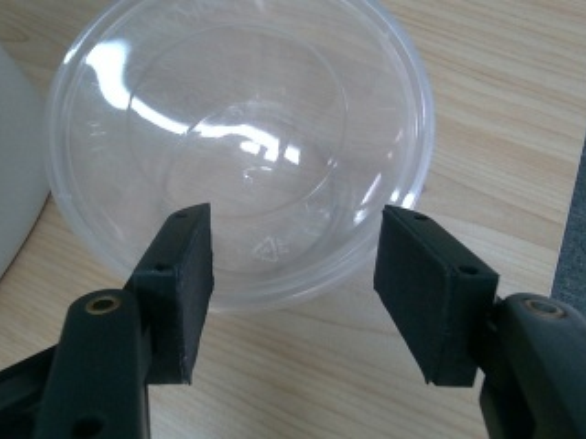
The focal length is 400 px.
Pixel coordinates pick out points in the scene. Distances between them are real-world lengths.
distance between point (264, 191) and point (486, 203): 0.100 meters
nearer the camera, point (407, 359) or point (449, 267): Point (449, 267)
distant one of point (147, 33), point (499, 315): Point (147, 33)
point (264, 191) depth value: 0.178 meters
